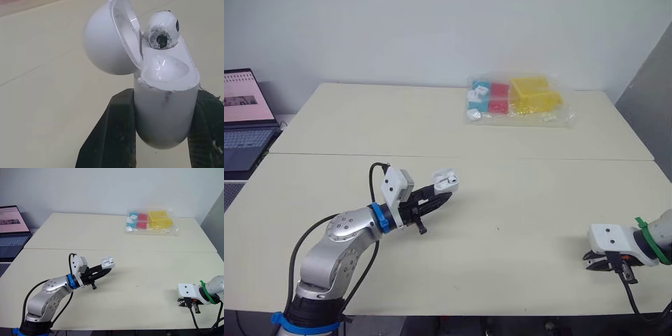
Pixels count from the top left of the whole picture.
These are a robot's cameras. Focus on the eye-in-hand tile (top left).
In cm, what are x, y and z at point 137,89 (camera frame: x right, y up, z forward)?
(0.8, -0.2, 7.1)

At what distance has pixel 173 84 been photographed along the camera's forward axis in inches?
2.59

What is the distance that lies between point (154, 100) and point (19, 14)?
36.7cm

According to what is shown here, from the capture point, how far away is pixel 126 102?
75 mm

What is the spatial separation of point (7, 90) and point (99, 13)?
0.201m

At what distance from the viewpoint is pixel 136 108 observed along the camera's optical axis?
7.5 cm

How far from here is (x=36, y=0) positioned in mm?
423

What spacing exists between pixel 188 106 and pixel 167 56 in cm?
1.7

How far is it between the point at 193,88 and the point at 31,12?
0.377 meters

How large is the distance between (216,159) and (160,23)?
0.142ft

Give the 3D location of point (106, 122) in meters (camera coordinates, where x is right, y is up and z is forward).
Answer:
(-0.001, -0.011, 0.068)

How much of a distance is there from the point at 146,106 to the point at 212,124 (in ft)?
0.065

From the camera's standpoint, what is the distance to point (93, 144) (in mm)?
66

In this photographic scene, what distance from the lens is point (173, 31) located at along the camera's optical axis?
0.241 feet

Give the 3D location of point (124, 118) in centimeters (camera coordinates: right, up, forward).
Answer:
(0.4, -1.0, 6.8)

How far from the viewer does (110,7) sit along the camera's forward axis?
68mm

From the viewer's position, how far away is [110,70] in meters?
0.074

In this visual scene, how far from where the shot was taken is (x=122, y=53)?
6.6 centimetres
